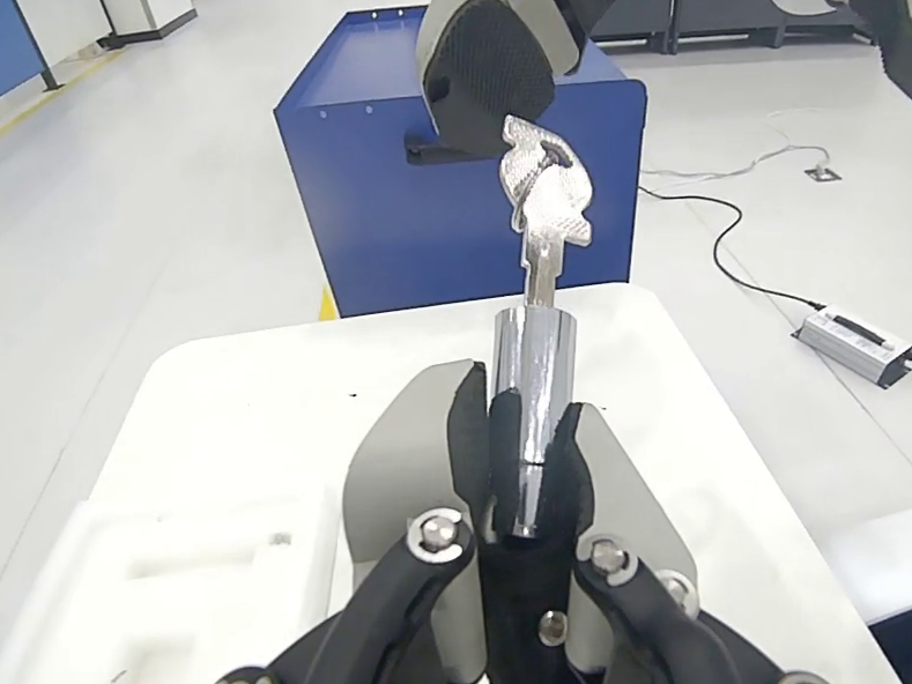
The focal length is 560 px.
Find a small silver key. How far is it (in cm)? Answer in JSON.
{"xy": [546, 185], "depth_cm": 13.4}
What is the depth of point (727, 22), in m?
3.697
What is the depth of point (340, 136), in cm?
59.8
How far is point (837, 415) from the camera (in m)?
1.353
